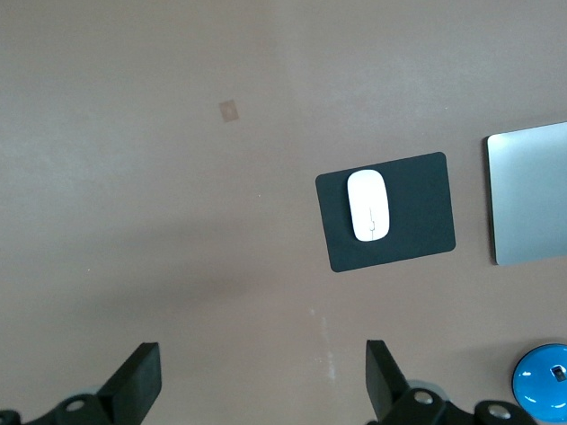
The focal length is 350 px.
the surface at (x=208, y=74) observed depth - 0.522 m
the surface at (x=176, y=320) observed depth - 0.588 m
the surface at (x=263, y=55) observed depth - 0.517 m
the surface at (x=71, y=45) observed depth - 0.516 m
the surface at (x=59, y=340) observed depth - 0.596 m
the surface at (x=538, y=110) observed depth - 0.528 m
